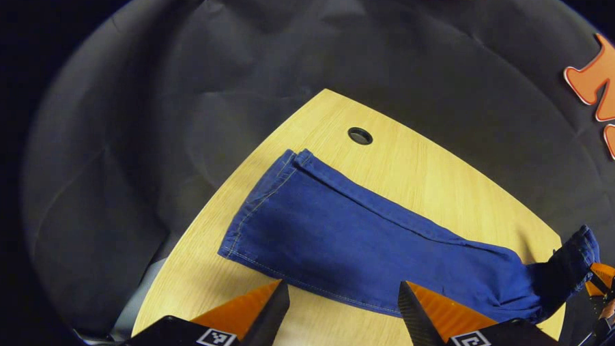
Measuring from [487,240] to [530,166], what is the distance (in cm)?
28.4

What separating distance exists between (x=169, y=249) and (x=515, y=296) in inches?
46.95

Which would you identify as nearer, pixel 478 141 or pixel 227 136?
pixel 478 141

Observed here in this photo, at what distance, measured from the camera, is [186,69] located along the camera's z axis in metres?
0.408

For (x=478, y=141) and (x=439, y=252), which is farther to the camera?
(x=478, y=141)

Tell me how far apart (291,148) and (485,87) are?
0.412m

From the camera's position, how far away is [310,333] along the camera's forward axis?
0.181 m

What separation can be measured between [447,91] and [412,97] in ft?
0.281

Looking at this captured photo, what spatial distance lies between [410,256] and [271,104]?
514mm

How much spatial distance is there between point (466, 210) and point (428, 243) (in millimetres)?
169

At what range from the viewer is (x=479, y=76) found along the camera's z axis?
292 millimetres

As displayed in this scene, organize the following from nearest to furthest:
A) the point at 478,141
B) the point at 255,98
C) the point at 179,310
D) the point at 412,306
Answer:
1. the point at 412,306
2. the point at 179,310
3. the point at 478,141
4. the point at 255,98

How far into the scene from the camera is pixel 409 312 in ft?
0.319

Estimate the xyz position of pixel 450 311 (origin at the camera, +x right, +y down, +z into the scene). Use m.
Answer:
(0.072, 0.082, 0.074)

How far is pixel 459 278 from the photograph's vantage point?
0.248 metres

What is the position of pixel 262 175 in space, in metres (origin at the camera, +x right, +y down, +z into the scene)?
(-0.067, 0.004, 0.317)

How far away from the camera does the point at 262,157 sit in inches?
13.41

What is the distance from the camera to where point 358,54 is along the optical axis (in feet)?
1.359

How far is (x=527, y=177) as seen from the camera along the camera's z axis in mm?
378

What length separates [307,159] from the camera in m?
0.314

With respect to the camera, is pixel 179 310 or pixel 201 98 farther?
pixel 201 98

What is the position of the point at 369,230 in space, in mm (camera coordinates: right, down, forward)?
(86, 91, 288)

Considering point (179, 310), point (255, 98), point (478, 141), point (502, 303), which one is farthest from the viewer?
point (255, 98)
